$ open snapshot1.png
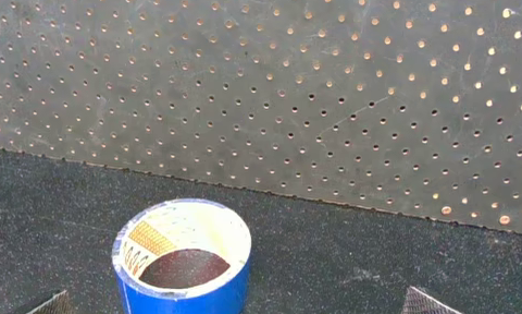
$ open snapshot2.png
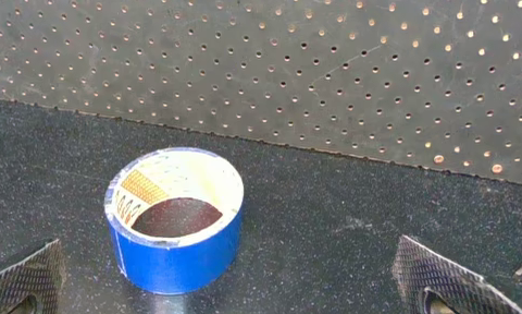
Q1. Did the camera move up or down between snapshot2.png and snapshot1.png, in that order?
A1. Up.

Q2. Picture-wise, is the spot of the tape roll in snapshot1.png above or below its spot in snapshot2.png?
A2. Below.

